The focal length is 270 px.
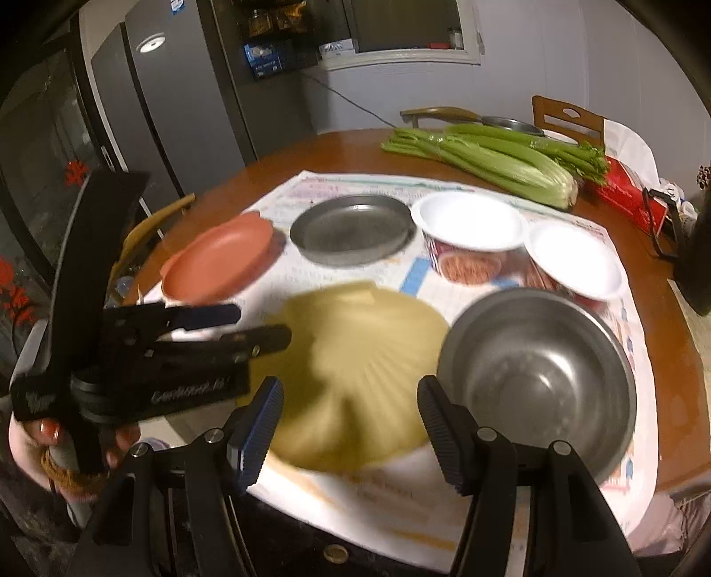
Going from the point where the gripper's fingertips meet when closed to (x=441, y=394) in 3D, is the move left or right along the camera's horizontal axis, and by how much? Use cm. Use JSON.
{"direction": "right", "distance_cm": 3.4}

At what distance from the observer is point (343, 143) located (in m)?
0.61

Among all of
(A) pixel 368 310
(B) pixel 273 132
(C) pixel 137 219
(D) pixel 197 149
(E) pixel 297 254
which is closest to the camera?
(A) pixel 368 310

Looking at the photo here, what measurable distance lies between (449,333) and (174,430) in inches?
8.63

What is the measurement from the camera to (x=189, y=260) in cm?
31.5

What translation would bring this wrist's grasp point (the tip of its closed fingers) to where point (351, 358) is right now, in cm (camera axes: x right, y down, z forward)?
(-0.2, -0.2, 6.5)

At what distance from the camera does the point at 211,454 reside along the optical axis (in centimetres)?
6.5

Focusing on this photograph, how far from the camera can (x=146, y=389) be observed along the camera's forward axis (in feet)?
0.26

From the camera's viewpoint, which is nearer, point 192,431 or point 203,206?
point 192,431

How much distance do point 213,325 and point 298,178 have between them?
0.38 metres

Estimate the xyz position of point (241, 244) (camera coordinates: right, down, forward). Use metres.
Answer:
(-0.142, -0.085, 0.323)

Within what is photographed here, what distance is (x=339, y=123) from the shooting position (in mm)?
1271

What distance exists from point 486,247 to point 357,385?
0.14m

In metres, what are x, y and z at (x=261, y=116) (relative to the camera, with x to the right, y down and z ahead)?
(-0.385, -0.819, 0.894)

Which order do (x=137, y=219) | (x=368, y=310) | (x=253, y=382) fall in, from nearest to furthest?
(x=253, y=382) → (x=368, y=310) → (x=137, y=219)

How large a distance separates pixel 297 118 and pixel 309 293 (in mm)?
1367

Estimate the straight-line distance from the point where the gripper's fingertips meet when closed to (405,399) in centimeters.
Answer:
5.4

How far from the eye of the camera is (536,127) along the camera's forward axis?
1.433 feet

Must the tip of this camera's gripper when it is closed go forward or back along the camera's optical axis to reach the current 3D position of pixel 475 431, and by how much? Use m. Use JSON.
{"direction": "back", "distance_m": 0.053}

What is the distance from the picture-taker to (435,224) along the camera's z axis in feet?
0.82

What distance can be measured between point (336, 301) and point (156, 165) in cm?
143.1

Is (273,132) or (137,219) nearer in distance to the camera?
(273,132)

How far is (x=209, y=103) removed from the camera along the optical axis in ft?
2.23

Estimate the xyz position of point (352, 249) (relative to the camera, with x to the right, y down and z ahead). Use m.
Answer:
(0.000, -0.065, 0.289)

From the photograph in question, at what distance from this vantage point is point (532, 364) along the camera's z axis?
169 mm

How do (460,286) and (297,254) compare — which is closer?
(460,286)

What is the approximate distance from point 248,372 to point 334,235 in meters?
0.23
